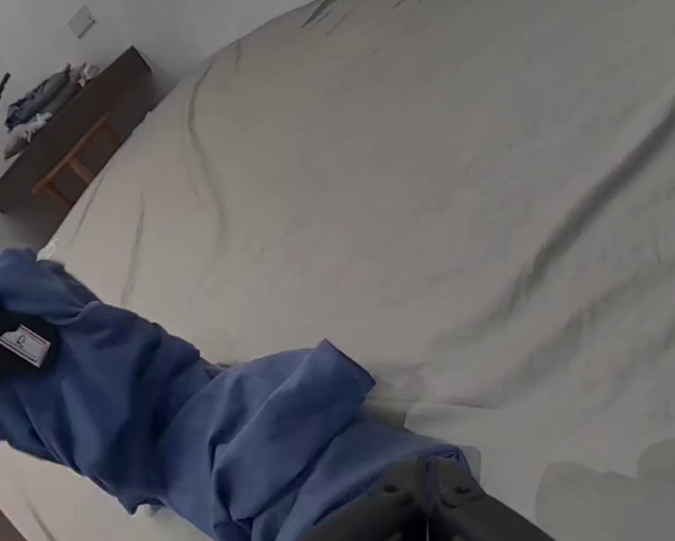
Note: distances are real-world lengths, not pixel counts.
Pixel column 158, row 75 and pixel column 587, row 356 sit about 2.019 m from each other.
distance from pixel column 596, row 144 to pixel column 387, row 178 is roughly 0.200 m
In the real scene, pixel column 443, row 174 and pixel column 658, row 63 are separated by 0.258 m, point to point.
The range from the camera to pixel column 587, row 356 is 0.223 m.
Between pixel column 158, row 75 and pixel column 658, row 63, the greater distance from the camera belongs to pixel column 158, row 75.
